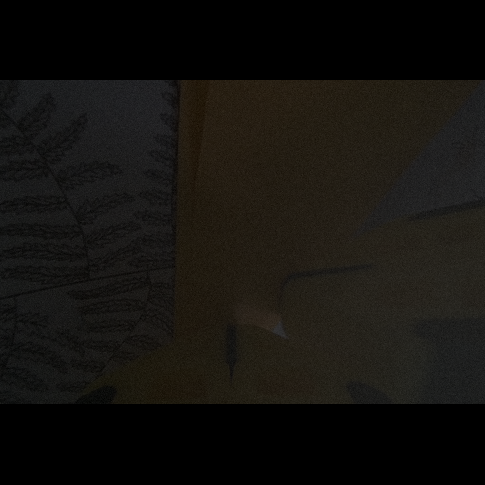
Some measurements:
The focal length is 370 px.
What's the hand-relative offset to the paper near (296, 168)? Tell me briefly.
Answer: 2cm right, 4cm up and 1cm forward from the fingertips.
